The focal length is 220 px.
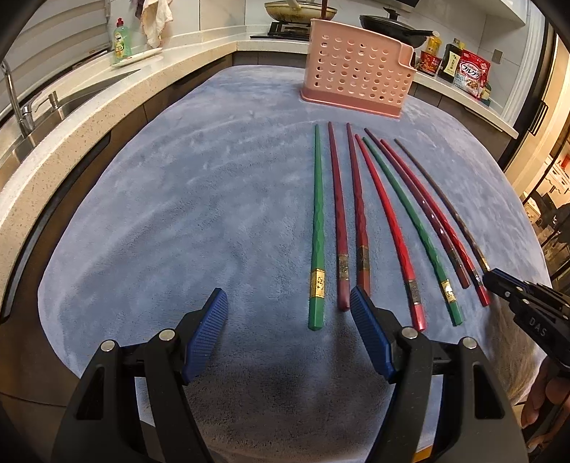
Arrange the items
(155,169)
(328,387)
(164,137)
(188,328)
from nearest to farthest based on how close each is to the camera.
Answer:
(188,328), (328,387), (155,169), (164,137)

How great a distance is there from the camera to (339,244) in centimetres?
16.1

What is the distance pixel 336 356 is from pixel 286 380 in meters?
0.034

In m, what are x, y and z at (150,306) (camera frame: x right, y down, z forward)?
(-0.089, 0.049, 0.122)

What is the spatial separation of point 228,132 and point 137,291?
0.652 ft

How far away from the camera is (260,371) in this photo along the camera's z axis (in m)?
0.109

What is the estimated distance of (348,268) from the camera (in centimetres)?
15.2

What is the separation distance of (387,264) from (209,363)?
14.2 centimetres

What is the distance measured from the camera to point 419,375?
4.9cm

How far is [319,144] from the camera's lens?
0.775ft

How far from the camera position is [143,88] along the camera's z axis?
25.8 cm

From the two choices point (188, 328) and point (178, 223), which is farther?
point (178, 223)

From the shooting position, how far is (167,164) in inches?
7.89

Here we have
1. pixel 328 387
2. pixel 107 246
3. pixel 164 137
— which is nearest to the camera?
pixel 328 387

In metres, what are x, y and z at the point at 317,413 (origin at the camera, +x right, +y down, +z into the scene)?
(0.018, 0.104, 0.095)

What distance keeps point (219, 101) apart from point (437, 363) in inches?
15.12

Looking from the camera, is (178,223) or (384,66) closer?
(178,223)

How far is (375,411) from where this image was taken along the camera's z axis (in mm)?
95

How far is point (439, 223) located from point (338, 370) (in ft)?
0.552

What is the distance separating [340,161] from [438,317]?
0.177 m

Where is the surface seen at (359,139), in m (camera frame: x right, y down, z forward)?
(0.094, -0.117, 0.255)

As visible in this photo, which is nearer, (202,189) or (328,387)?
(328,387)

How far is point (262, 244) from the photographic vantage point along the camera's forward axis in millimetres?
157
